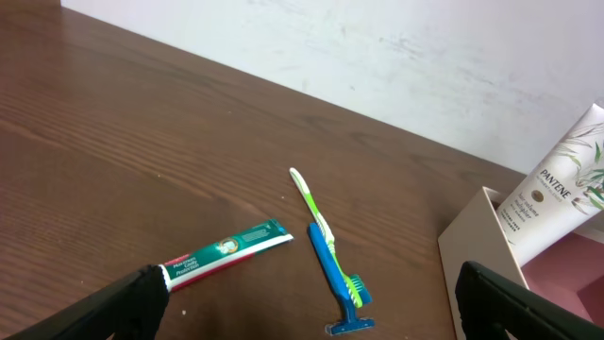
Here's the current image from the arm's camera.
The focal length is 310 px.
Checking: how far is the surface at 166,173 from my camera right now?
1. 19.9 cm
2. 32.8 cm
2
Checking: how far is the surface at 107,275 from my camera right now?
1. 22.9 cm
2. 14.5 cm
1
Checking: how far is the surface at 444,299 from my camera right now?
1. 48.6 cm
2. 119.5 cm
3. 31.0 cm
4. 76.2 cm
3
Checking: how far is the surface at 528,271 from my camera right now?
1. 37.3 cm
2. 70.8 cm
1
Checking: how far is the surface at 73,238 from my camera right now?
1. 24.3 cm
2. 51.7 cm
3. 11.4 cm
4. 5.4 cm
1
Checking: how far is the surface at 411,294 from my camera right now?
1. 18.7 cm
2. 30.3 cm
2
